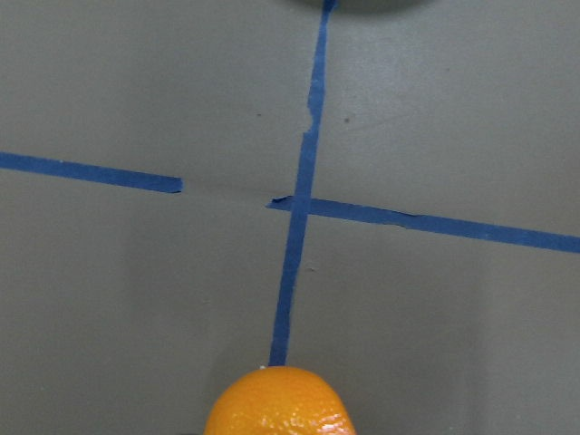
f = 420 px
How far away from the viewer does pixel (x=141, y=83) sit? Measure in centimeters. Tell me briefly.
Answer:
I'd estimate 26.2 centimetres.
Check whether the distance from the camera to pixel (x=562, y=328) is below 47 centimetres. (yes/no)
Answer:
yes
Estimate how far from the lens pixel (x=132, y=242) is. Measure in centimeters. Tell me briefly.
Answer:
It's 24.6 centimetres away.
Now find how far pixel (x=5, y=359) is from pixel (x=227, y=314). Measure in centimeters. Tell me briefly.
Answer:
About 12.7 centimetres, straight-line.
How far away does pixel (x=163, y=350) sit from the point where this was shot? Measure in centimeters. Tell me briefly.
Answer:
It's 23.7 centimetres away.
